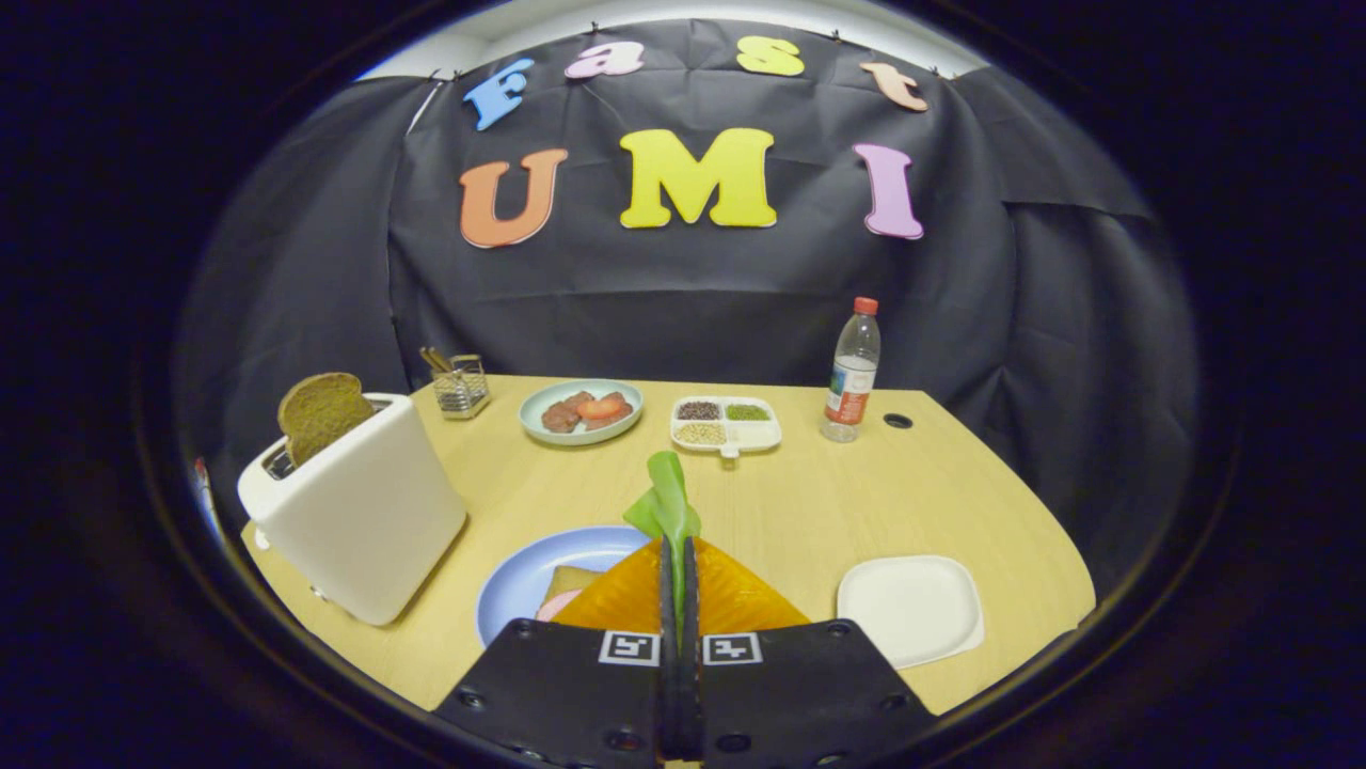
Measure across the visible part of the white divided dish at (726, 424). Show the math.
Real span ≈ 16.6 cm
Opposite edges: (669, 427), (780, 427)
Apparent span = 780 - 669 = 111 px
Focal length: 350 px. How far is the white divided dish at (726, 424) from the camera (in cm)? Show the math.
Depth = focal length × real span / apparent span = 350 × 16.6 / 111 = 52.3 cm
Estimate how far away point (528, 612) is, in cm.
19.2
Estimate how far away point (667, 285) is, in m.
0.747
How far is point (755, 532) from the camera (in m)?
0.320
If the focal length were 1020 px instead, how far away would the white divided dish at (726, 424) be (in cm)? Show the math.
Depth = focal length × real span / apparent span = 1020 × 16.6 / 111 = 152.5 cm
